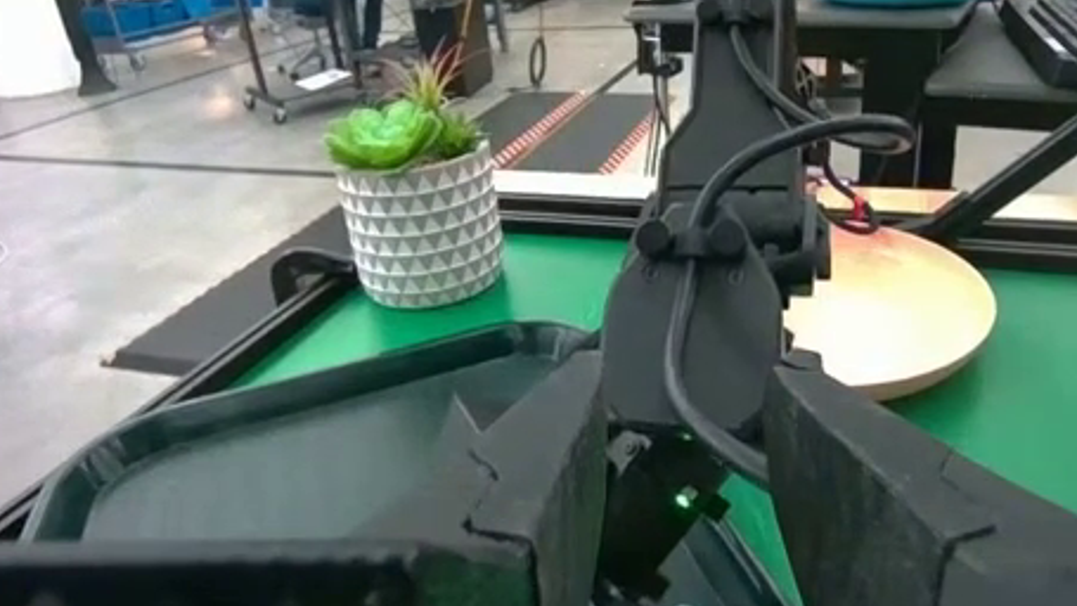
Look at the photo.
<question>Of the plant pot and the tray at pixel 280,460, which one is farther from the camera?</question>
<answer>The plant pot is more distant.</answer>
<question>Could a parallel gripper set to 2.8 inches close around the plant pot? True or false?</question>
<answer>false</answer>
